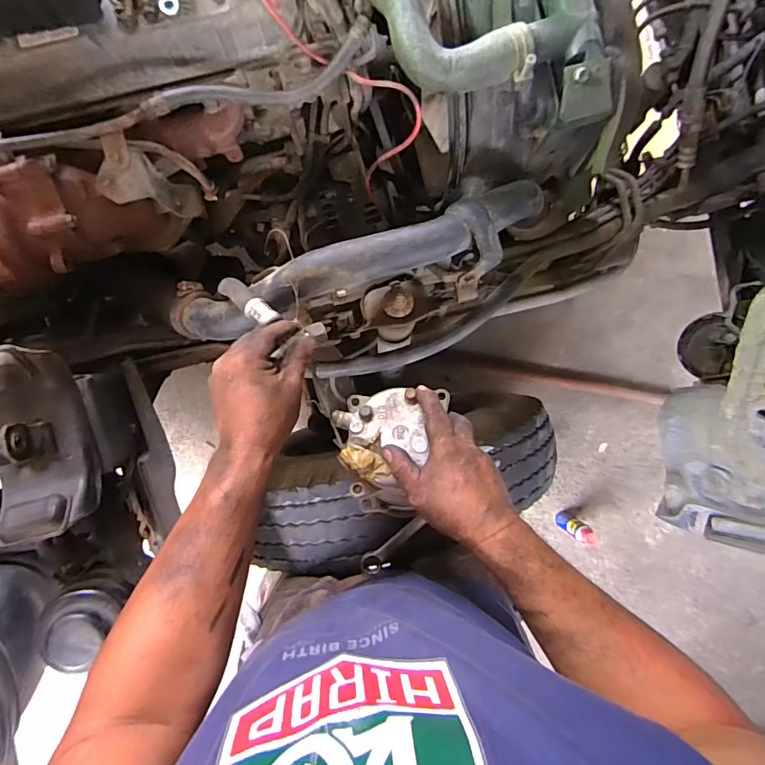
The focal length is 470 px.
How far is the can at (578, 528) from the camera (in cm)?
137.7
